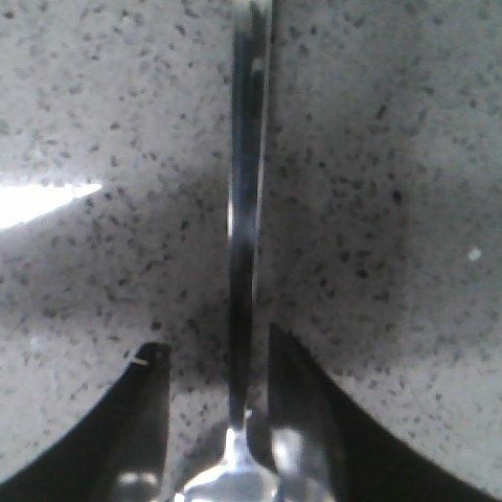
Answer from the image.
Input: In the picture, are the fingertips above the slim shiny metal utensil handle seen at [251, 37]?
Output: No.
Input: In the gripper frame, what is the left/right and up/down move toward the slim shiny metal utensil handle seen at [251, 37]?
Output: Right by 0.5 cm / up by 7.2 cm.
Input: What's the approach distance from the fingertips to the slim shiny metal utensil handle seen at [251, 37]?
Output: Roughly 2.1 cm.
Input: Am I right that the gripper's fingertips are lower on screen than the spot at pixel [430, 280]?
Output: Yes.
